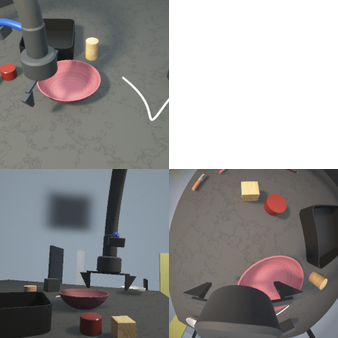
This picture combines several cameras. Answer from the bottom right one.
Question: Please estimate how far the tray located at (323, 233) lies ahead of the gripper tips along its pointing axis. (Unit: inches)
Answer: About 2.6 inches.

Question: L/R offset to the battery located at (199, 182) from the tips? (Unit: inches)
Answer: 4.3 inches to the left.

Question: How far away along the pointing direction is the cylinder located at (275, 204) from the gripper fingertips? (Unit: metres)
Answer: About 0.032 metres.

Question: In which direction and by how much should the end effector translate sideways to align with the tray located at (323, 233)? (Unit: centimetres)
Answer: 25.4 centimetres to the right.

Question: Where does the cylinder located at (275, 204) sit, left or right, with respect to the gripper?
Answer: Right.

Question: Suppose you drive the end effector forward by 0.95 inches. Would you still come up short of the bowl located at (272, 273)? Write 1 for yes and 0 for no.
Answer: 1

